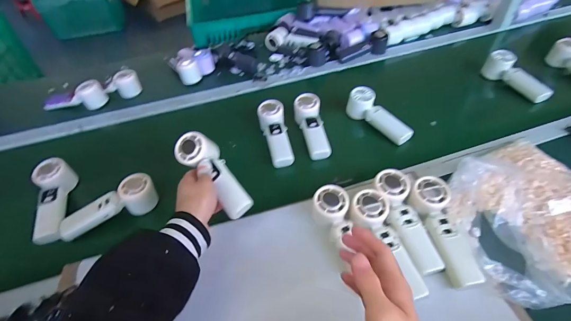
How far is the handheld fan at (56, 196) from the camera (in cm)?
56.2
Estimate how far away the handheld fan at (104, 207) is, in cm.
54.2
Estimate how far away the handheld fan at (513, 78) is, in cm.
72.8
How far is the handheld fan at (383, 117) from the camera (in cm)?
65.6
